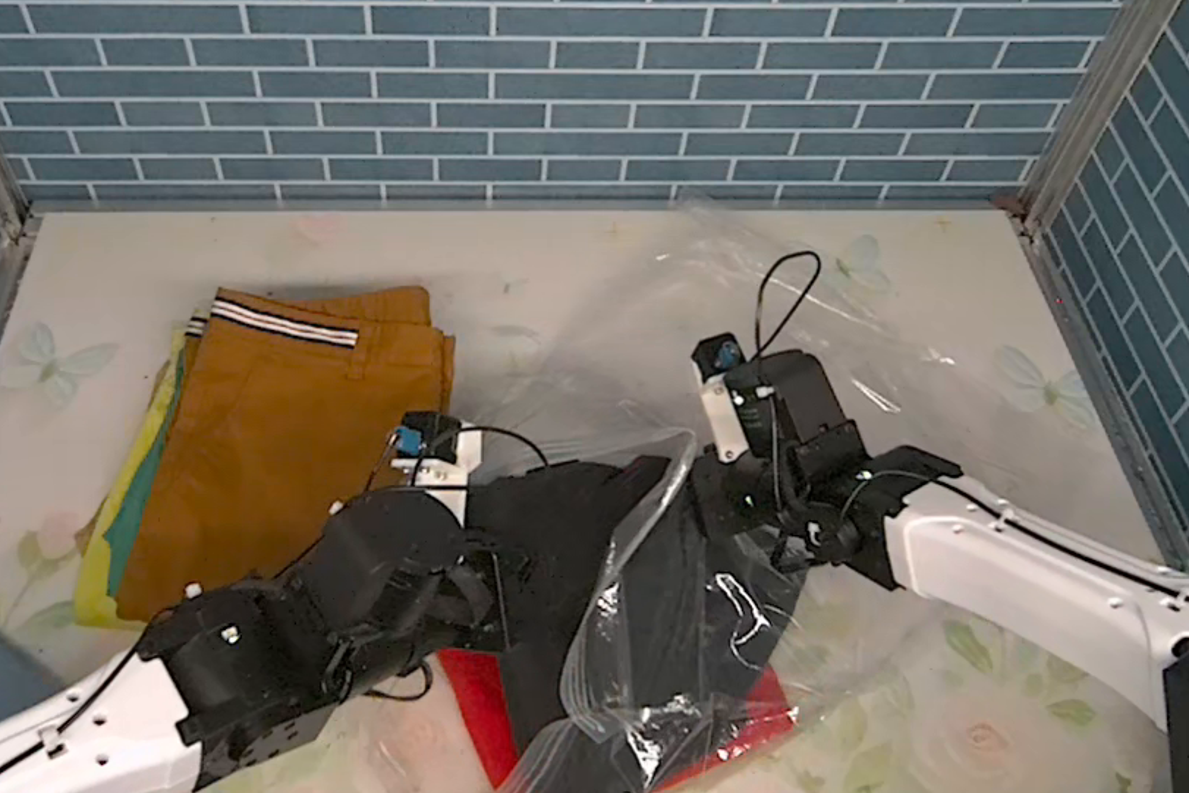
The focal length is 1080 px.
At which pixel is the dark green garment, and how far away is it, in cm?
(120, 547), 87.7 cm
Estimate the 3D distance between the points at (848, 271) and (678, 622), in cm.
51.2
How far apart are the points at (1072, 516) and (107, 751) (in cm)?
86.5
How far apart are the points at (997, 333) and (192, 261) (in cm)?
86.0
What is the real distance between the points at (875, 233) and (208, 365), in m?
0.753
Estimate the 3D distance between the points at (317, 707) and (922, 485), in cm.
36.6
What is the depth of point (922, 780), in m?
0.841
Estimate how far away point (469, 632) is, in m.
0.657
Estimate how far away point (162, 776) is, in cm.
50.6
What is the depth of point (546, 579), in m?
0.748
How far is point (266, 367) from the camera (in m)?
0.937
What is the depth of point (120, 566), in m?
0.865
